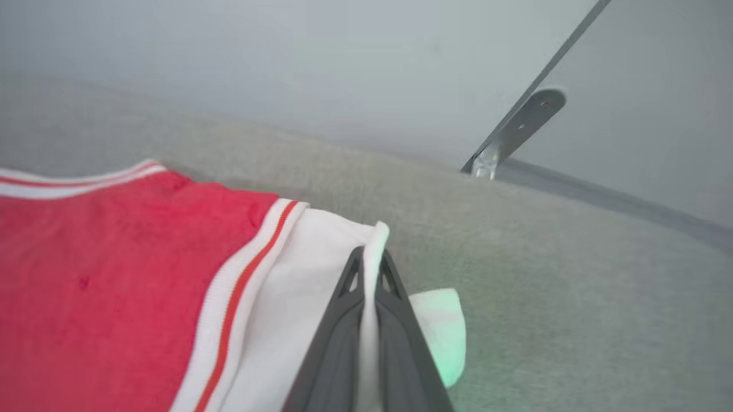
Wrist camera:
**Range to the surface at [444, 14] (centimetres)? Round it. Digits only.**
23

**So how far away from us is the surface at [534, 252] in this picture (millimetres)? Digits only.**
194

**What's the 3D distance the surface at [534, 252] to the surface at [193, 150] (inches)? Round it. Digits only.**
10

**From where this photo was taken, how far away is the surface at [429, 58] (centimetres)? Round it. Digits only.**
27

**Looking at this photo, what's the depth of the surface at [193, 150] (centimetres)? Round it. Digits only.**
20

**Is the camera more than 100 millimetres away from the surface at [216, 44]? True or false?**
true

